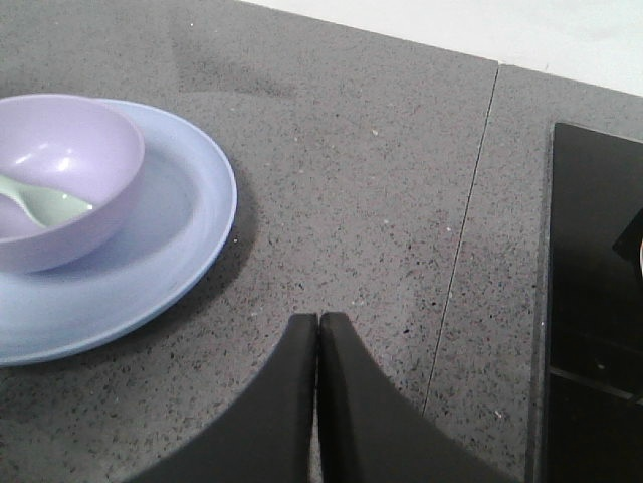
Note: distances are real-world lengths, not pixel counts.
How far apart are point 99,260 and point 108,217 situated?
37mm

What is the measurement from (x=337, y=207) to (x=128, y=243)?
5.46 inches

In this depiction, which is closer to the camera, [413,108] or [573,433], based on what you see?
[573,433]

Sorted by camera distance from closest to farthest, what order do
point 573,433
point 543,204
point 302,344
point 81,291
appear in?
point 302,344
point 573,433
point 81,291
point 543,204

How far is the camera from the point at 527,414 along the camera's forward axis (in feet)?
0.84

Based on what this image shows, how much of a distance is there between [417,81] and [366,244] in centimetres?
24.0

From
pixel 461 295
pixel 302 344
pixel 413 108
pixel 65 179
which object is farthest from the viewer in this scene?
pixel 413 108

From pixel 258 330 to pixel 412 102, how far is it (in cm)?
28.6

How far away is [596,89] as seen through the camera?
1.704 feet

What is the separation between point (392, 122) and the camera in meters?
0.44

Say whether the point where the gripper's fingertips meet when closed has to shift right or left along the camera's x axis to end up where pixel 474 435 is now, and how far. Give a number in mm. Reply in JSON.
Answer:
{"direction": "right", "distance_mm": 74}

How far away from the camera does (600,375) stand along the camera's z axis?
0.27 meters

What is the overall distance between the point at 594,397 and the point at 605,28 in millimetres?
388

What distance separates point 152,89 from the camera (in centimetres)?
44.4

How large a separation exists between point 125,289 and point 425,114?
0.996 feet

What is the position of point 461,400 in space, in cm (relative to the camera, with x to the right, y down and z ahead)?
(7.1, 8.9, 25.7)

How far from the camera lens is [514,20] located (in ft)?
1.69

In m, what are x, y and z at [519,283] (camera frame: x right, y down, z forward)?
(0.125, 0.036, 0.319)

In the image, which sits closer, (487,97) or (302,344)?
(302,344)

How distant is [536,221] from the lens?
362 mm

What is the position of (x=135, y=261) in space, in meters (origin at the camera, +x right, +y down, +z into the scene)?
(-0.108, 0.020, 0.292)

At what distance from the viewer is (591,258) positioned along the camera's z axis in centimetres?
33.4

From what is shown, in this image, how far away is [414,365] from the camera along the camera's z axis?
268mm

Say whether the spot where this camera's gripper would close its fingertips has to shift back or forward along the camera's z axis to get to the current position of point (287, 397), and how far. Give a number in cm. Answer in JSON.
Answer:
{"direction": "back", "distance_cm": 4.0}

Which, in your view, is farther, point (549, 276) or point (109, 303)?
point (549, 276)

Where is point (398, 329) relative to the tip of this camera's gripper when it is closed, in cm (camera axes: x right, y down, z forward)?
(4.3, 2.9, 16.3)

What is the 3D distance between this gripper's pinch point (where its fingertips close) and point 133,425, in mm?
154
